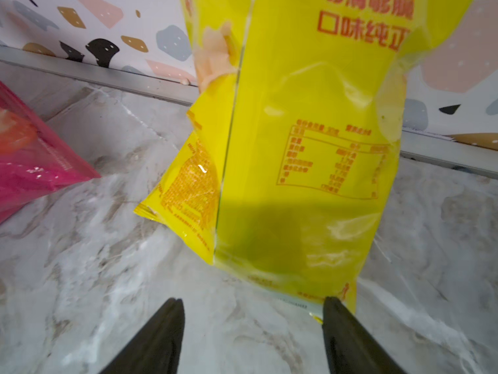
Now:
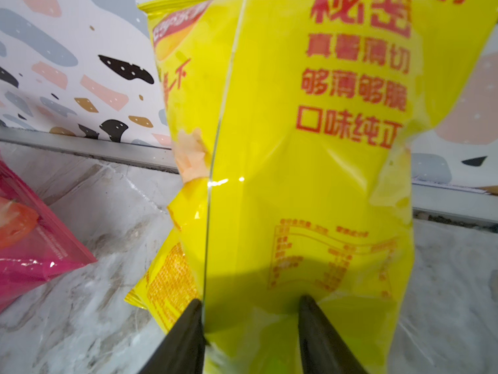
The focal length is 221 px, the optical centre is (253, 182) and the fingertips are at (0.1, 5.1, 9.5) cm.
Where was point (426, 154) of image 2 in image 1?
[411, 100]
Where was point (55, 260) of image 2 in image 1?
[60, 171]
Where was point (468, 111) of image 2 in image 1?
[453, 57]
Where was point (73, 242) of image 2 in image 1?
[75, 157]
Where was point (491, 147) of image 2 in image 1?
[466, 95]
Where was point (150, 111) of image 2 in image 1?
[147, 32]
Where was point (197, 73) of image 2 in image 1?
out of view
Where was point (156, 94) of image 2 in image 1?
[156, 11]
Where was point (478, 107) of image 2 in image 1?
[462, 55]
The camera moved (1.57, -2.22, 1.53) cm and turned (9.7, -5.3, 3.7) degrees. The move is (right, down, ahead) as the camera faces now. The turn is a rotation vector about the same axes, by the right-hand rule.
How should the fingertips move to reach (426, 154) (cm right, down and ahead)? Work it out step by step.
Match in image 1: (411, 100)
Lens distortion: small, but non-square pixels can throw off triangulation
Depth ≈ 16.3 cm
Right of the camera ≈ 12.8 cm
Down from the camera ≈ -1.9 cm
Offset = (right, down, depth) − fingertips = (12.8, -1.9, 16.3) − (0.1, 5.1, 9.5) = (12.7, -7.0, 6.8) cm
If I closed now, would that point be between the fingertips? no
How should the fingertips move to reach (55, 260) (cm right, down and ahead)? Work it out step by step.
Match in image 1: (60, 171)
Lens distortion: small, but non-square pixels can throw off triangulation
Depth ≈ 15.6 cm
Right of the camera ≈ -14.0 cm
Down from the camera ≈ 5.2 cm
Offset = (right, down, depth) − fingertips = (-14.0, 5.2, 15.6) − (0.1, 5.1, 9.5) = (-14.1, 0.1, 6.1) cm
If I closed now, would that point be between the fingertips? no
